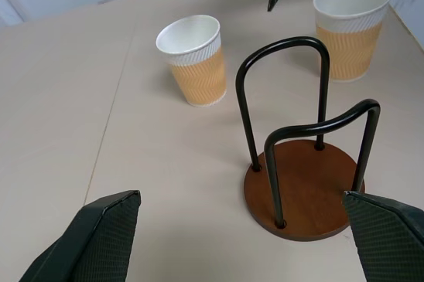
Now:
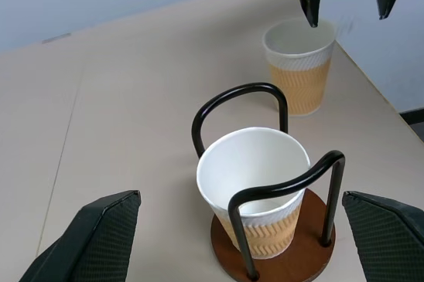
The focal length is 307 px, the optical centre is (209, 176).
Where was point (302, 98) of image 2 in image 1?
[347, 63]
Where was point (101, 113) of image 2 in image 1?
[149, 71]
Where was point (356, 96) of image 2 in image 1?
[405, 65]
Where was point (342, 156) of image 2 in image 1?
[377, 105]
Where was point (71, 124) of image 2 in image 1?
[121, 80]
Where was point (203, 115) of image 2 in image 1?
[247, 66]
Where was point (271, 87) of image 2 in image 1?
[315, 41]
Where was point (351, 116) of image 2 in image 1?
[397, 84]
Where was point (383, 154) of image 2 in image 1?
out of view
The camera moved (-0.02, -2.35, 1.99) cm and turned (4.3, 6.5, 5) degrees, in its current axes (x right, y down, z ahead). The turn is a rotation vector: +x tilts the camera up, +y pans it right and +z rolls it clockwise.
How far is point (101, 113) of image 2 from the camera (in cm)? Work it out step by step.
Same point in image 1: (149, 71)
Lens distortion: small
With the camera's turn undone = (149, 71) rotated by (-4.3, -6.5, -5) degrees = (106, 100)
Shift in y = 100 - 113 = -13 px
Pixels from centre = 100 - 176 = -76 px
Depth = (focal length * move down - pixels from centre * move ahead) / shift = (307 * (-2.35) - (-76) * 1.99) / (-13) = (-721.45 - (-151.24)) / (-13) = -570.21 / (-13) = 43.9 cm
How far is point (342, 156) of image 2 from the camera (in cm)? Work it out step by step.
Same point in image 1: (377, 105)
Lens distortion: small
With the camera's turn undone = (377, 105) rotated by (-4.3, -6.5, -5) degrees = (327, 120)
Shift in y = 120 - 156 = -36 px
Pixels from centre = 120 - 176 = -56 px
Depth = (focal length * move down - pixels from centre * move ahead) / shift = (307 * (-2.35) - (-56) * 1.99) / (-36) = (-721.45 - (-111.44)) / (-36) = -610.01 / (-36) = 16.9 cm
